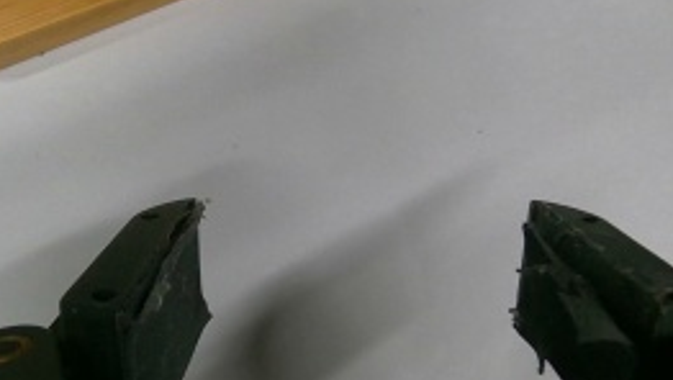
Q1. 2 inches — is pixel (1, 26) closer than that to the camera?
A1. no

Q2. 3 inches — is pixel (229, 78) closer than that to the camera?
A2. no

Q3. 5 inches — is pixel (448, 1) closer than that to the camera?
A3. no

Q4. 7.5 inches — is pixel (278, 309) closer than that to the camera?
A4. yes

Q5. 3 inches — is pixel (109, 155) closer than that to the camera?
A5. no

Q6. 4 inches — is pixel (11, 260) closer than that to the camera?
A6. no

